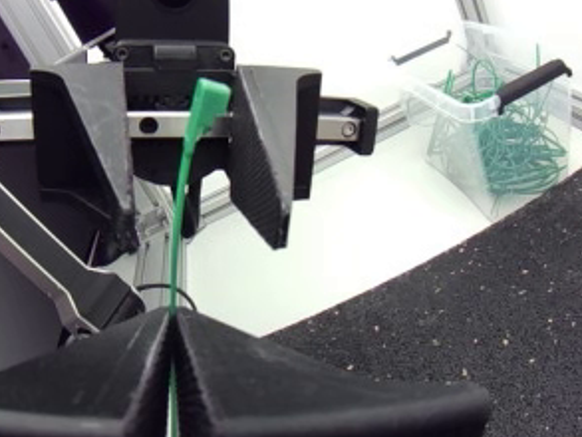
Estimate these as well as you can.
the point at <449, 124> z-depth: 52 centimeters
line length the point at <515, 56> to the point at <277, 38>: 40 centimeters
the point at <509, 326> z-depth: 40 centimeters
